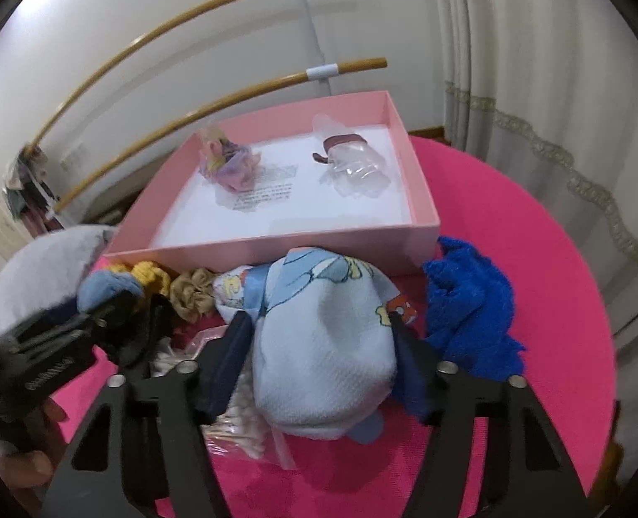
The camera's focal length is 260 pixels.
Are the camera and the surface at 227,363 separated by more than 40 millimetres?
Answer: yep
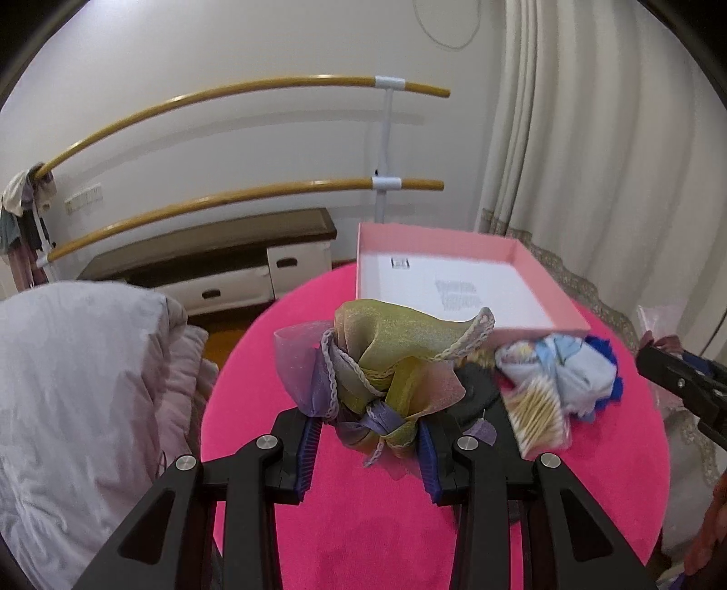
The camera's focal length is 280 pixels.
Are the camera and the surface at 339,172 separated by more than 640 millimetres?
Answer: yep
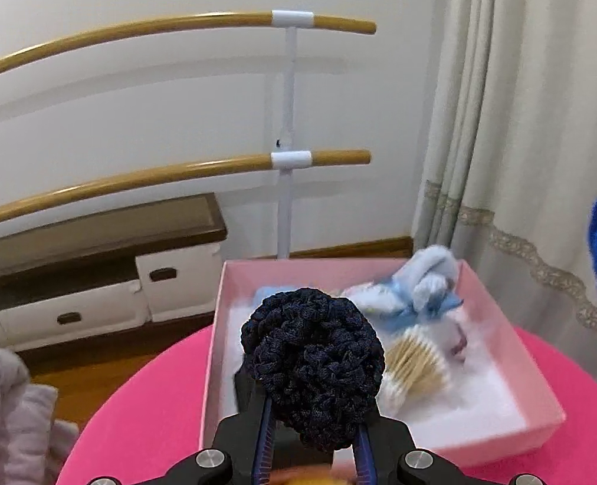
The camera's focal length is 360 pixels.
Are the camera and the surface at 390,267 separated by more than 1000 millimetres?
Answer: nope
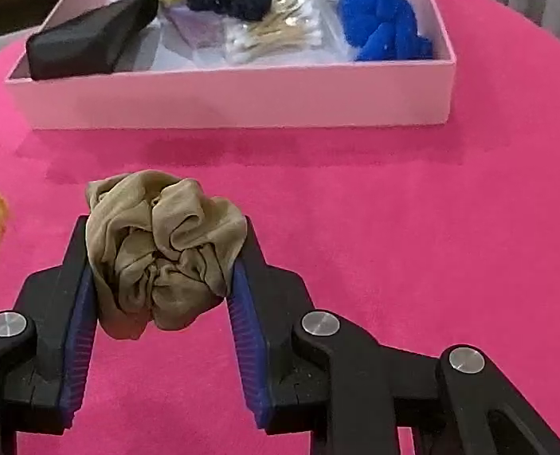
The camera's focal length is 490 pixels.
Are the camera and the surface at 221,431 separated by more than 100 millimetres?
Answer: yep
